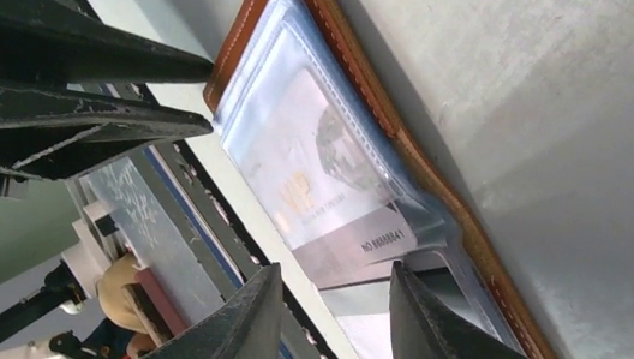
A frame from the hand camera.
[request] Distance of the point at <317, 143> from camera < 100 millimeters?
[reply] no
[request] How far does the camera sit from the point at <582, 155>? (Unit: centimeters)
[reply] 9.2 centimeters
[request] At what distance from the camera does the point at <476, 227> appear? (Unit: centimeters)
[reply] 12.2 centimeters
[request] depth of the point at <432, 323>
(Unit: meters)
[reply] 0.096 meters
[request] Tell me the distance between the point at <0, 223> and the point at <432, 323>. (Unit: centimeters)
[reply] 201.7 centimeters
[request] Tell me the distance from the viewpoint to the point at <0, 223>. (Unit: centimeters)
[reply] 178.6 centimeters
